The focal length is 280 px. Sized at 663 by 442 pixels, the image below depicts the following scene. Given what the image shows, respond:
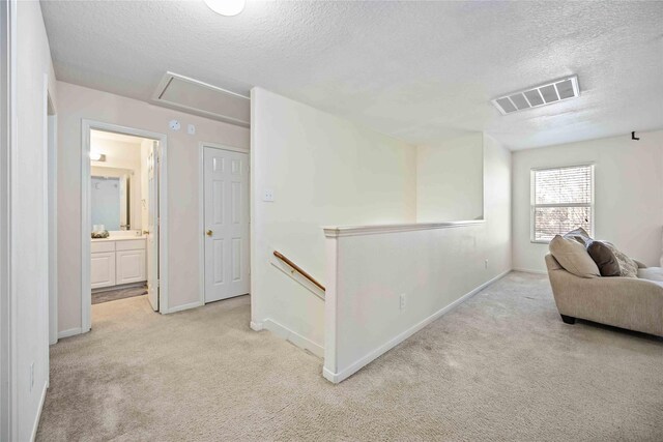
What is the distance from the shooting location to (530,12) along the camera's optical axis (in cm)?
173

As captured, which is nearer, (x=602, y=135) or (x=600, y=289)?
(x=600, y=289)

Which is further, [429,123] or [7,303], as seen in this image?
[429,123]

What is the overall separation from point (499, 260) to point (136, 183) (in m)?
6.40

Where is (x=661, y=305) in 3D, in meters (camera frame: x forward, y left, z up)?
(2.36, -2.78, -0.72)

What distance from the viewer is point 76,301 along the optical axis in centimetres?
266

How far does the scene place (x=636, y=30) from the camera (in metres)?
1.88

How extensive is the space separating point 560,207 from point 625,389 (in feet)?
13.3

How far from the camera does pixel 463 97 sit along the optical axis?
2.98 meters

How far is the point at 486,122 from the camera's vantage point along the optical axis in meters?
3.75

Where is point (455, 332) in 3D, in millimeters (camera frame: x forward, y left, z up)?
(2652, -1175, -1062)

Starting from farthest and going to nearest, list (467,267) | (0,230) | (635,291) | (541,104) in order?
(467,267) > (541,104) > (635,291) > (0,230)

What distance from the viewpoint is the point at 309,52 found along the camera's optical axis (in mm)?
2150

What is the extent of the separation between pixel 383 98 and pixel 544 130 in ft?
9.03

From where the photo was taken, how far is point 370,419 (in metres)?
1.54

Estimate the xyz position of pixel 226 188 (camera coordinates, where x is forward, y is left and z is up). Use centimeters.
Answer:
(369, 139, 42)

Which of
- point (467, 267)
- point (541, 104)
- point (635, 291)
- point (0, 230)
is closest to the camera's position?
point (0, 230)

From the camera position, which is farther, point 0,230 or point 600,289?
point 600,289

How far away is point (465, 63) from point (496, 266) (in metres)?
3.54

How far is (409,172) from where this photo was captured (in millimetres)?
4984

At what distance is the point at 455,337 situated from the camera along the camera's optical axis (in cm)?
254

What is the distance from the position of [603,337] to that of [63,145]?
526 cm

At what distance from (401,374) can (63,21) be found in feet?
10.7
